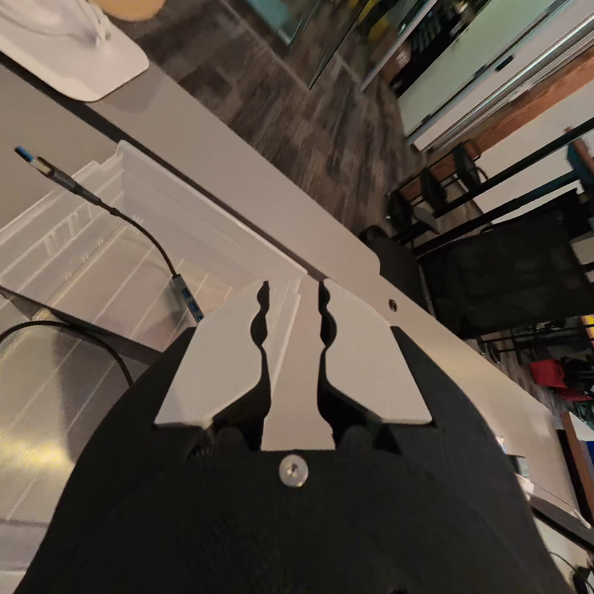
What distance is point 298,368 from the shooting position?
14.64 inches

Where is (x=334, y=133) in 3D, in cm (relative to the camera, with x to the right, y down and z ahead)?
(33.8, -148.7, 226.2)

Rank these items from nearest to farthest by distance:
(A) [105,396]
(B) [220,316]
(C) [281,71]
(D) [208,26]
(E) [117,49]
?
(B) [220,316] → (A) [105,396] → (E) [117,49] → (D) [208,26] → (C) [281,71]

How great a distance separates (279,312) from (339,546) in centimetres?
25.0

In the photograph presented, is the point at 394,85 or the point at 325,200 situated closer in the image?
the point at 325,200

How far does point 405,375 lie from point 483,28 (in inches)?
188.58

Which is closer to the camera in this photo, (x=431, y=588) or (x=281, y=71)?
(x=431, y=588)

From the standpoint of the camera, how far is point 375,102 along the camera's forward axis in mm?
3213

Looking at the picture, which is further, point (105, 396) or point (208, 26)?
point (208, 26)

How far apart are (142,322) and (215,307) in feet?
0.274

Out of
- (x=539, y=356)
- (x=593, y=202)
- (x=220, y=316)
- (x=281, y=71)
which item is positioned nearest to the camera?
(x=220, y=316)

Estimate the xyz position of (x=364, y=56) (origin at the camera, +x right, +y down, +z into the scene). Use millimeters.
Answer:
(990, -3511, 3633)

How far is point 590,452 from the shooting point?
3.482ft

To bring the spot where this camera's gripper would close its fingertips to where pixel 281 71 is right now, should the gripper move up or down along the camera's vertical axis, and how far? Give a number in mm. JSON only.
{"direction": "up", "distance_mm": 1854}

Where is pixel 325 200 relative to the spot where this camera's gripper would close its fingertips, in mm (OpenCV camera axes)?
(210, -694, 1674)

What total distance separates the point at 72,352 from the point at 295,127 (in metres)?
2.158

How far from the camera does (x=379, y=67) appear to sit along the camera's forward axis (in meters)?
2.941

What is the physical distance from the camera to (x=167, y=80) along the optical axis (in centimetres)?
39.6

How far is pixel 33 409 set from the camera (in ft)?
0.665

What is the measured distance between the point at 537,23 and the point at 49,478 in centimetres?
440.7

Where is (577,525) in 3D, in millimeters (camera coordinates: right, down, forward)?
(349, 284, 310)

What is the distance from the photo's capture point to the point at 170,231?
0.288 meters

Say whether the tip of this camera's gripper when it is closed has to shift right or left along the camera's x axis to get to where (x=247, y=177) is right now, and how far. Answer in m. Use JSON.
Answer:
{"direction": "left", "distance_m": 0.084}

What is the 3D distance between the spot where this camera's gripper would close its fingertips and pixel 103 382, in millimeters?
219

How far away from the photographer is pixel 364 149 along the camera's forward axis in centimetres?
254.3

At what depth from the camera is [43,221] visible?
0.173 meters

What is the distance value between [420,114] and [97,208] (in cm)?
438.8
